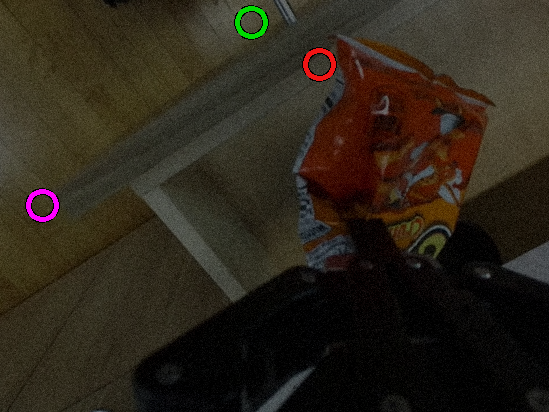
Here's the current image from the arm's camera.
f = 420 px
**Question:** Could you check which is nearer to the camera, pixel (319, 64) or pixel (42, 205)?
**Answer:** Pixel (319, 64)

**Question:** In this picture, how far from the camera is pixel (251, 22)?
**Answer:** 930 millimetres

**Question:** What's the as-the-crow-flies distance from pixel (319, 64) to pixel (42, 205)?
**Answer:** 1096 millimetres

